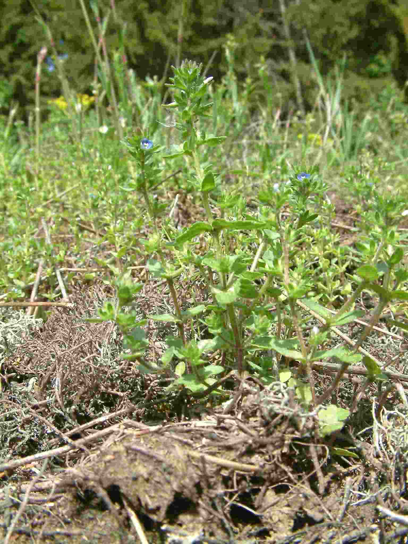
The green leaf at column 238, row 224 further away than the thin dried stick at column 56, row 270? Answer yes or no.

no

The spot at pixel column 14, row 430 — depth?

Somewhere near 30.4 cm.

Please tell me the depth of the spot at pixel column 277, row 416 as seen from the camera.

Its depth is about 26.8 cm.

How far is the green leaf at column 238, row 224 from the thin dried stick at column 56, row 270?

It's about 12.7 cm.

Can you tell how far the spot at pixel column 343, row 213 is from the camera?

Estimated at 43.9 cm.

